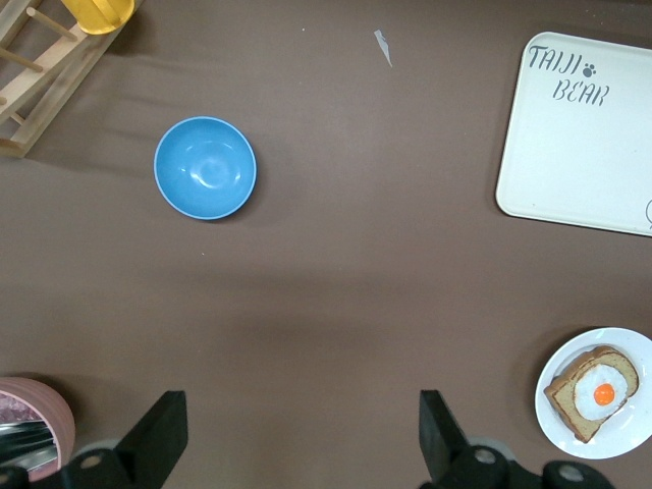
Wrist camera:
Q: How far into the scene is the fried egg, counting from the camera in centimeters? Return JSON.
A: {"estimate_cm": 61.7}
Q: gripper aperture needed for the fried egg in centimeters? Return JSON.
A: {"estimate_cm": 8.9}
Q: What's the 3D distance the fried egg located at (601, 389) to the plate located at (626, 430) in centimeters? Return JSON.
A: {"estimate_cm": 10.1}
